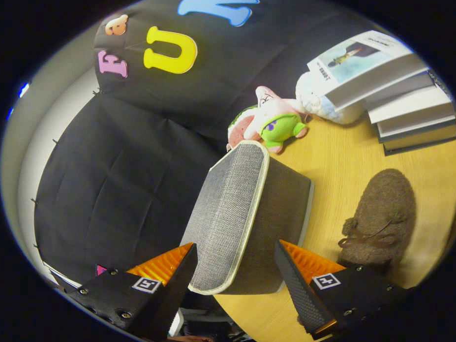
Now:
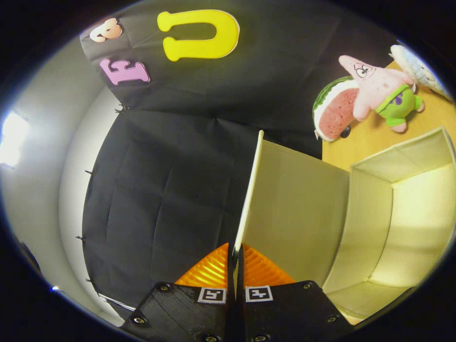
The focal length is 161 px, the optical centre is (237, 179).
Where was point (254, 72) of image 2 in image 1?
[198, 89]
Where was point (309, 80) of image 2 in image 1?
[237, 103]
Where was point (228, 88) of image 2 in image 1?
[178, 98]
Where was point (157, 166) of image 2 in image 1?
[109, 149]
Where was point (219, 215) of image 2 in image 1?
[145, 198]
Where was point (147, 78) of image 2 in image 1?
[125, 75]
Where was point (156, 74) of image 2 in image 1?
[132, 73]
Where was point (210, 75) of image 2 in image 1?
[168, 85]
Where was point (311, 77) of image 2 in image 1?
[238, 101]
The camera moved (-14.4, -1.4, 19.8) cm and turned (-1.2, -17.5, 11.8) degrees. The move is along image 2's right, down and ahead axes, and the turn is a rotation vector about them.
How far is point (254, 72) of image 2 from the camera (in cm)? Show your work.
Same point in image 1: (198, 89)
Lens distortion: too large to triangulate
Depth ≈ 47.3 cm
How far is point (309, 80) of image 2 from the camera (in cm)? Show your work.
Same point in image 1: (237, 103)
Lens distortion: too large to triangulate
Depth ≈ 43.1 cm
